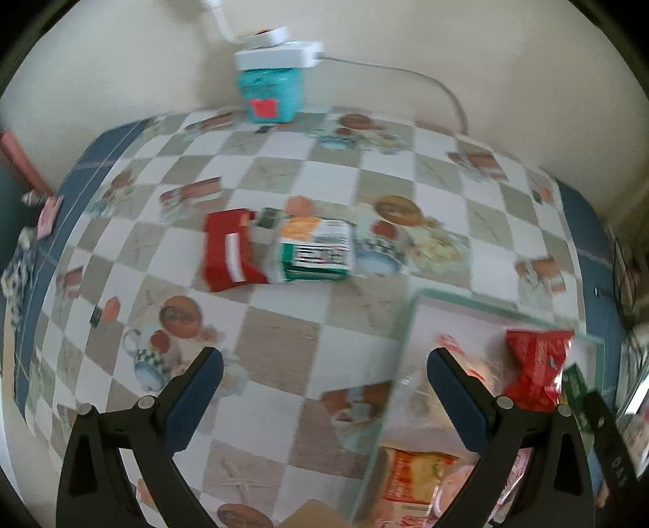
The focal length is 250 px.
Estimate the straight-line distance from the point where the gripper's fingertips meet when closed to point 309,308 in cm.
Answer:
8.1

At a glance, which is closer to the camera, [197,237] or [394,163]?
[197,237]

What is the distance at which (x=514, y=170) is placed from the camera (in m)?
0.28

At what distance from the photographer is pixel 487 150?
0.29 meters

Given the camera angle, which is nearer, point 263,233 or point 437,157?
point 263,233

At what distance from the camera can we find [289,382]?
185 mm

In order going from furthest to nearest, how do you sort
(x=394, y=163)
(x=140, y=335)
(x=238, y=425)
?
(x=394, y=163) > (x=140, y=335) > (x=238, y=425)

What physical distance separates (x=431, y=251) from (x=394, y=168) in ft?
0.39

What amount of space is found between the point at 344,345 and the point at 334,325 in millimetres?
19

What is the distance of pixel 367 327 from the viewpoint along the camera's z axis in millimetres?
203

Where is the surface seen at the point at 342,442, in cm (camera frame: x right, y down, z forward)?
(1.5, 12.9, 16.6)

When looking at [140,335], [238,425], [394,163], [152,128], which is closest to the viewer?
[238,425]

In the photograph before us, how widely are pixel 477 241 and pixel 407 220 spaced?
3.31 inches

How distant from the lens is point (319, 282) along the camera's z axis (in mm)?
219

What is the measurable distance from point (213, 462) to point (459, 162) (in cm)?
44.9

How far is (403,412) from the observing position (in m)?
0.14

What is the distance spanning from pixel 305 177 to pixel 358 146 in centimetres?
9.2

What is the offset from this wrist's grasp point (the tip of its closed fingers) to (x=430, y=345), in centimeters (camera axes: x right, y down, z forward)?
(7.4, 1.1, 2.6)

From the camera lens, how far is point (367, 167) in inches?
10.85

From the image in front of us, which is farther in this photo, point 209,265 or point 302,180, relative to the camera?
point 302,180

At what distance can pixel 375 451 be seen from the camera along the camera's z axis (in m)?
0.14

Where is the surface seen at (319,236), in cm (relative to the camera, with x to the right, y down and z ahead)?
(-0.3, -3.5, 20.7)

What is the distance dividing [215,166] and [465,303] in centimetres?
32.7

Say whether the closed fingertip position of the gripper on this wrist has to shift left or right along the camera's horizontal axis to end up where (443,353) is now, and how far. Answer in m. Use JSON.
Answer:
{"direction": "right", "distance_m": 0.052}

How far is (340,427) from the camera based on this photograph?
171 mm

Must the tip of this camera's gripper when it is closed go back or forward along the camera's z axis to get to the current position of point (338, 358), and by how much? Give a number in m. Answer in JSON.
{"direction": "forward", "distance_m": 0.063}

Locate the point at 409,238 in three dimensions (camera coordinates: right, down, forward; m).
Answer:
(0.086, -0.040, 0.236)
